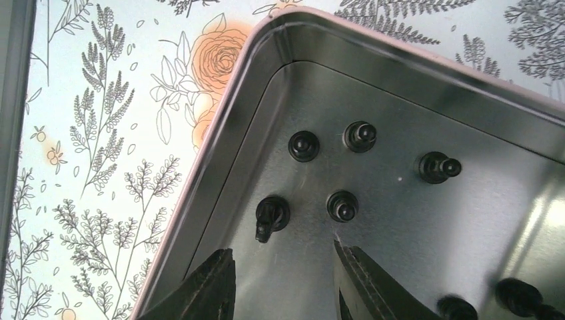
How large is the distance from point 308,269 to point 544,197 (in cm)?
12.0

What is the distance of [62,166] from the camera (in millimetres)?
168

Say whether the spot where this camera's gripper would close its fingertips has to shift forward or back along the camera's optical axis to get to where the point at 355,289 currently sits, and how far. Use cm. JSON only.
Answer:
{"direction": "back", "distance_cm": 2.1}

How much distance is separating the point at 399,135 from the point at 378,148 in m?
0.01

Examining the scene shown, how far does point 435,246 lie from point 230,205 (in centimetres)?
10.7

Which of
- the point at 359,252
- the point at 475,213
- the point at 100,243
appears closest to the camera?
the point at 359,252

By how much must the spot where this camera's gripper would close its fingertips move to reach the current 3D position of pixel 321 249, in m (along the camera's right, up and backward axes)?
(0.018, -0.011, -0.053)

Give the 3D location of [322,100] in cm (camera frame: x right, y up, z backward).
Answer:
(2.0, 3.2, -14.7)

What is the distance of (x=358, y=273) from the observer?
0.245ft

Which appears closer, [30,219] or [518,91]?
[518,91]

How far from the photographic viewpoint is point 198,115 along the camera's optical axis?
0.523 feet

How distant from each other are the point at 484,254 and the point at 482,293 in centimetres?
2.0

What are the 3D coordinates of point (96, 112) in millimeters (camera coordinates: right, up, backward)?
(-109, 29, -166)

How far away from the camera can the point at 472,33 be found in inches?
5.68

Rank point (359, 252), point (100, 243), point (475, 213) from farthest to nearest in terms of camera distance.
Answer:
point (100, 243)
point (475, 213)
point (359, 252)

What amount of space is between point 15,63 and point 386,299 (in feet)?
0.76

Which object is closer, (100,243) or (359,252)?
(359,252)

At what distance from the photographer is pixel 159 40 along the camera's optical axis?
16.2 cm

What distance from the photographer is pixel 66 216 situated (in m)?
0.17

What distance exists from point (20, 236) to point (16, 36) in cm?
12.0

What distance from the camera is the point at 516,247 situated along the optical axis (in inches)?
5.46

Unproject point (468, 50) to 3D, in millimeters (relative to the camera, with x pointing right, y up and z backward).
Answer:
(94, 57, -145)

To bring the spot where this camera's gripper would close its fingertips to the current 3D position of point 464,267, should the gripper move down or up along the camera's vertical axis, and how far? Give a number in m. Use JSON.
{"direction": "down", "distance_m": 0.019}

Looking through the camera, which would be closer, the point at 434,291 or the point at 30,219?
the point at 434,291

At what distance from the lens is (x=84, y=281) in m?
0.17

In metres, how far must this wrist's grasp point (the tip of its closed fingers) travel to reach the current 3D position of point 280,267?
0.06

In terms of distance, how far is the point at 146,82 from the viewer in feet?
0.53
